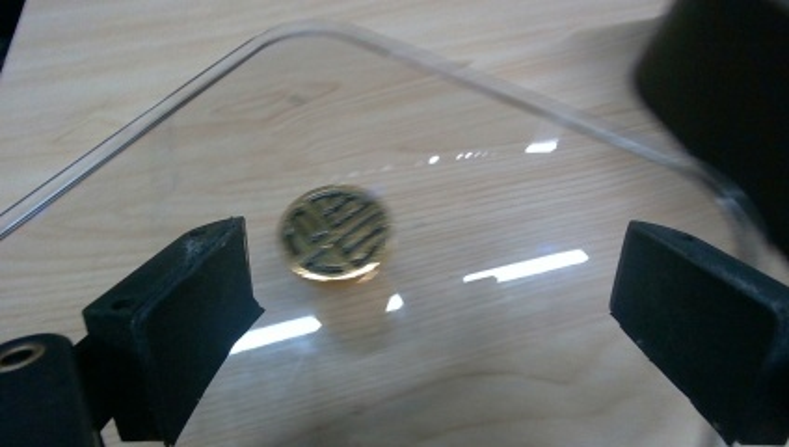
In the real world, how wide is the round gold emblem @ 337,231?
about 3.2 cm
I want to know how far the round gold emblem @ 337,231 is from the camera.
about 11.8 cm
